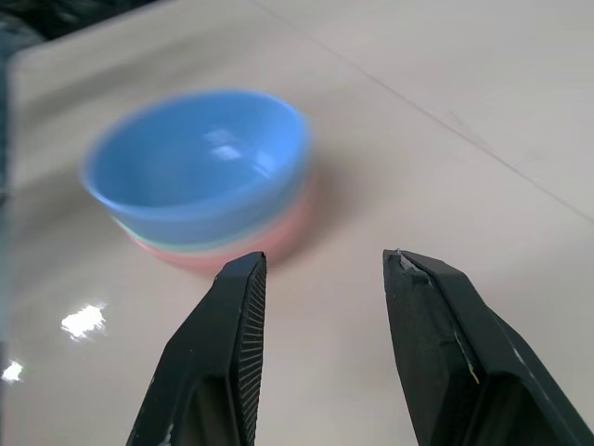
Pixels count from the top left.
- Judging by depth only, is the surface at [187, 231] nearer to the viewer than the surface at [472, 351]?
- No.
- How far is it from the surface at [472, 351] over to the pink bowl located at [278, 232], in cm? No need to be exact. Write numbers in words.
- Eighteen centimetres.
- Between the surface at [415, 422] and the surface at [140, 230], which is nearer the lens?
- The surface at [415, 422].
- Camera-to-pink bowl located at [278, 232] range, in cm? No need to be exact. Write numbers in words.
- Twenty-three centimetres.
- How far from the camera would you say the surface at [401, 335] is, in cm? No need to be exact. Write numbers in words.
- Nine centimetres.
- Say which is nearer to the lens: the surface at [413, 106] or the surface at [445, 422].
- The surface at [445, 422].
- I'd like to know the distance between the surface at [401, 335] and the surface at [187, 231]. Answer in cm. No need to be exact. Write numbers in words.
- Fourteen centimetres.
